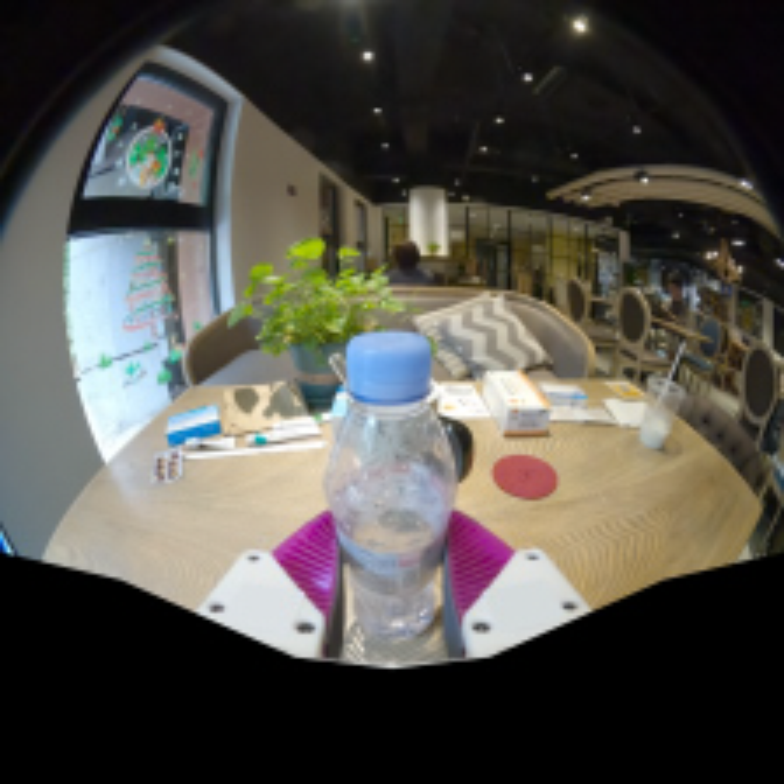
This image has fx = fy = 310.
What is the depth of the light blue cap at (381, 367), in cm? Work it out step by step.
Real size ~ 2.4 cm
Opposite edges: (348, 367), (428, 367)
Size in the image = 428 - 348 = 80 px
Distance = focal length * real size / size in the image = 310 * 2.4 / 80 = 9.3 cm
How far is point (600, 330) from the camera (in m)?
2.71
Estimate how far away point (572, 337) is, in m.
1.16
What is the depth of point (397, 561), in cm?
10.3
